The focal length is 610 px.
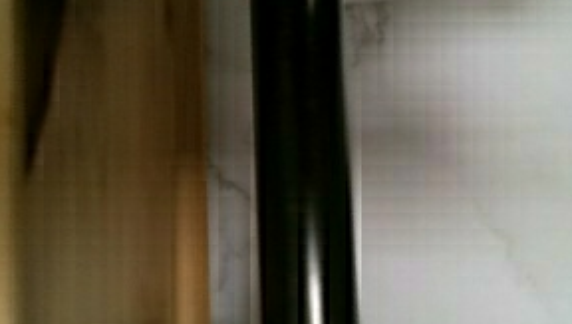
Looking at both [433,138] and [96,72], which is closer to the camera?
[96,72]

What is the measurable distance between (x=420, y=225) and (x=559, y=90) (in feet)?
0.218

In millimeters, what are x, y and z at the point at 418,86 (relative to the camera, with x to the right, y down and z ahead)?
(47, -27, 218)

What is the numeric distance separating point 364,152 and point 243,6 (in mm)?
70

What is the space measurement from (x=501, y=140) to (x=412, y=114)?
0.103 ft

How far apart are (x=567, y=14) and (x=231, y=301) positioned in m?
0.154

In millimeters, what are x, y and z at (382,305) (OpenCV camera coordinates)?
(33, 49, 212)

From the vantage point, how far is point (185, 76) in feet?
0.677

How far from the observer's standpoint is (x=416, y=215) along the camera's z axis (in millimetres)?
214

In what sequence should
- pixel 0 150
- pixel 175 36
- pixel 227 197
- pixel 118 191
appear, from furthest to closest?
pixel 227 197
pixel 175 36
pixel 118 191
pixel 0 150

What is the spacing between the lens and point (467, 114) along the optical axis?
215 millimetres

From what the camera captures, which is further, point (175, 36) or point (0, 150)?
point (175, 36)

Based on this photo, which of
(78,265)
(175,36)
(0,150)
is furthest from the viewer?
(175,36)

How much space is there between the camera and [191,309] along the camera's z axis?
0.201 meters

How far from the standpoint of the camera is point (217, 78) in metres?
0.225

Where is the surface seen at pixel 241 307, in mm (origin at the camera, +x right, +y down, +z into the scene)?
(-16, 51, 216)

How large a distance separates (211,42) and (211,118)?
0.094ft

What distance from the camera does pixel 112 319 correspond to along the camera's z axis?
0.143 m

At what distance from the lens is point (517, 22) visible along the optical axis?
0.707ft

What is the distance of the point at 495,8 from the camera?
0.712 feet

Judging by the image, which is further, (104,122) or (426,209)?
(426,209)

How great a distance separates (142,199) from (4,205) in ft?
0.230

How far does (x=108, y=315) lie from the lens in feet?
0.462
